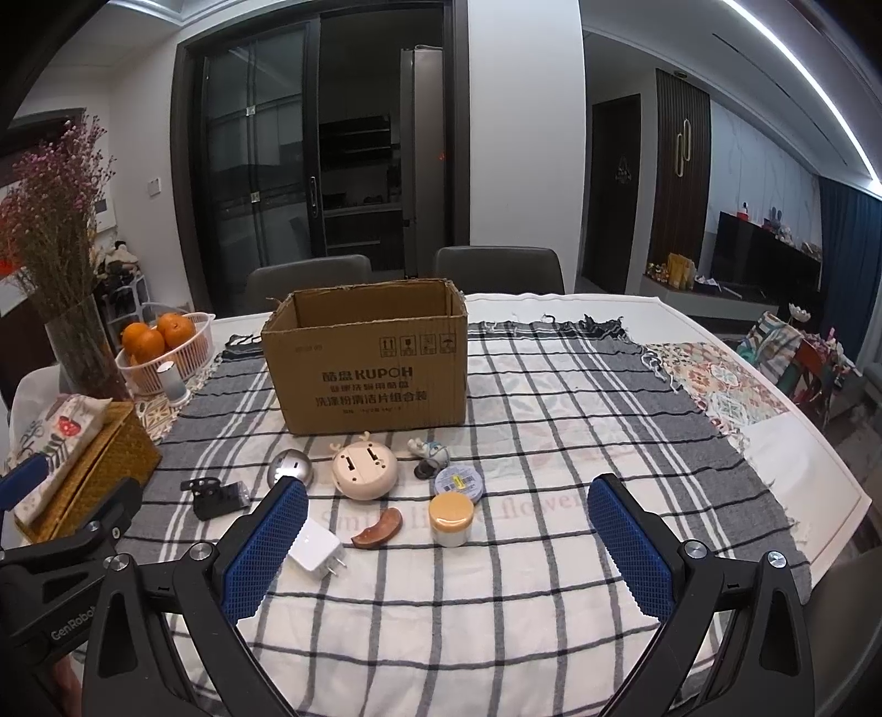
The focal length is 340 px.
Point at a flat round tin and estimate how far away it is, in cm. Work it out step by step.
Location: (458, 481)
Opposite edges: (435, 477), (484, 487)
Size in pixels = sqrt((484 - 435)^2 + (487 - 477)^2) = 50 px
True size: about 5.1 cm
Distance = focal length * true size / size in pixels = 340 * 5.1 / 50 = 34.7 cm
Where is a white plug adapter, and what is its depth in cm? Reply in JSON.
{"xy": [317, 548], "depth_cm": 26.2}
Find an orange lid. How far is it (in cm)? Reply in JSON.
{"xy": [451, 518], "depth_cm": 27.5}
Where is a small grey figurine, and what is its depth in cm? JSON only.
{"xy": [429, 453], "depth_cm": 36.7}
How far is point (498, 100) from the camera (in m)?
1.171
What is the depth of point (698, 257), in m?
2.371
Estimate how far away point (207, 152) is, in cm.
116.7
